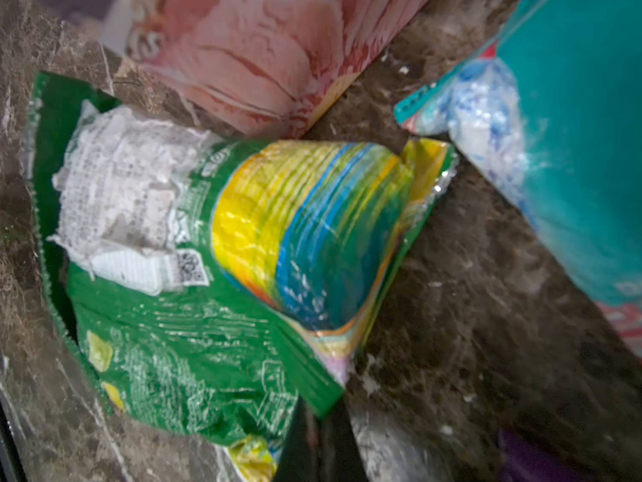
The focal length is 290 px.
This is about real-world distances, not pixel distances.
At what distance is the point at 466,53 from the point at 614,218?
0.227 feet

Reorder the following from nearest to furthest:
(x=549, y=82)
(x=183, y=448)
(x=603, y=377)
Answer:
(x=549, y=82) → (x=603, y=377) → (x=183, y=448)

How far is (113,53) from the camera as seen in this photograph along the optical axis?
6.18 inches

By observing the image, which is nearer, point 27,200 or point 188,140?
point 188,140

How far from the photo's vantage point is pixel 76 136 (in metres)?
0.087

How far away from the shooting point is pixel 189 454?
5.41 inches

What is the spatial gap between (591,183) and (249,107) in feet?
0.283

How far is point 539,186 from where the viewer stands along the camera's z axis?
66mm

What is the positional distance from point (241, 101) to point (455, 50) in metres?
0.077

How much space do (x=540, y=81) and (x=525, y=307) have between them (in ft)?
0.212

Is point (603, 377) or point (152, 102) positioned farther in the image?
point (152, 102)

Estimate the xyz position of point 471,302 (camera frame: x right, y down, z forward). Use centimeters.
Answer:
(5.1, 1.9, 9.8)

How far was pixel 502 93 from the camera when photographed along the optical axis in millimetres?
64

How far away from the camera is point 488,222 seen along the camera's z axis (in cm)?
9.7

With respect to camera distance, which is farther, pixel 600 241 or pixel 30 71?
pixel 30 71

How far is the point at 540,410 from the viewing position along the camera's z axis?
92mm

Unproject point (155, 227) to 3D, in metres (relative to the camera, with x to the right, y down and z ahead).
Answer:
(-0.044, -0.003, 0.075)

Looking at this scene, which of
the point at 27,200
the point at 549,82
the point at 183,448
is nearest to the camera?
the point at 549,82

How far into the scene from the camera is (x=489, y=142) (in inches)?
2.69

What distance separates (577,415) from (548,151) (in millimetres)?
79

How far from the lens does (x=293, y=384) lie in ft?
0.254

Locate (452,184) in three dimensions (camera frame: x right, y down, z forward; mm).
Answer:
(46, -19, 100)

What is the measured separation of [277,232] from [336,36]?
6.0cm
